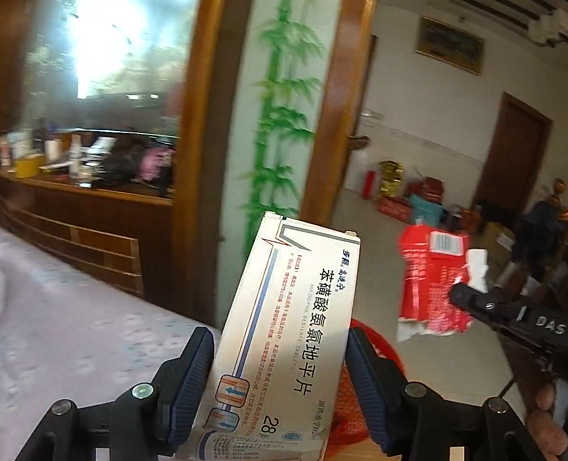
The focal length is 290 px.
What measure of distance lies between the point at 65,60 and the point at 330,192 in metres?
0.934

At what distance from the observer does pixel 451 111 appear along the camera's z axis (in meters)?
3.208

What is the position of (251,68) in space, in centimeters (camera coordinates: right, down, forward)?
(-6.6, -34.4, 54.8)

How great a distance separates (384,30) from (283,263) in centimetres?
419.7

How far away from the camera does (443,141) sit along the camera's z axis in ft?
11.123

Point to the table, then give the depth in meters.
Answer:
(44, 331), 0.297 meters

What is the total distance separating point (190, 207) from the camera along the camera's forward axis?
552 millimetres

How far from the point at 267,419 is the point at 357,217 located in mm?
3172

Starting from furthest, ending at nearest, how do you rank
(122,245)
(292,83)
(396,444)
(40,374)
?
(122,245), (292,83), (40,374), (396,444)

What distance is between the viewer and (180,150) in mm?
508

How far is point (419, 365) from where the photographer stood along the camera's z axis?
1.349m

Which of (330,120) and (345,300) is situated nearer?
(345,300)

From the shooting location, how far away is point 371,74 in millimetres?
3358

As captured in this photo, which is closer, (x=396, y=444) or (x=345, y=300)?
(x=396, y=444)

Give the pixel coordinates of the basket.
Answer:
(370, 336)

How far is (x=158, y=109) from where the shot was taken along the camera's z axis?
24.80 inches

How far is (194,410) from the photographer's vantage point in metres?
0.075

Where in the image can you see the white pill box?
(289, 345)

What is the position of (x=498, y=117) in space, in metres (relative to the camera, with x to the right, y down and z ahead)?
(2.906, -1.628, 2.986)

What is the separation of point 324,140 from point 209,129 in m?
0.225
